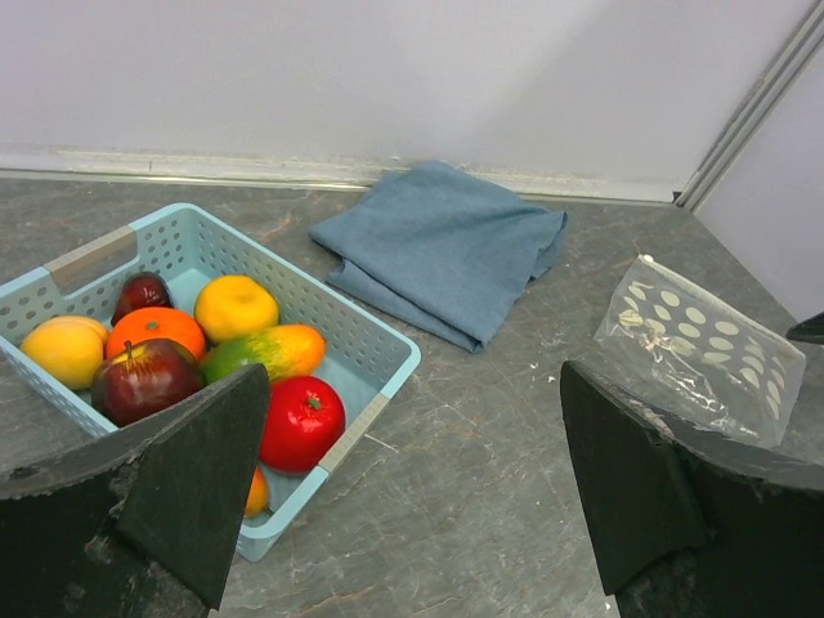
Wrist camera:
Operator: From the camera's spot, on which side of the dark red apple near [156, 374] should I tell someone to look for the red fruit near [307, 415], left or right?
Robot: right
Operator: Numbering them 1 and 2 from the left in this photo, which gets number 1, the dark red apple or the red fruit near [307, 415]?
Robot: the dark red apple
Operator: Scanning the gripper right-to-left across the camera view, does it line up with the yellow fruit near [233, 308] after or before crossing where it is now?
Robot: after
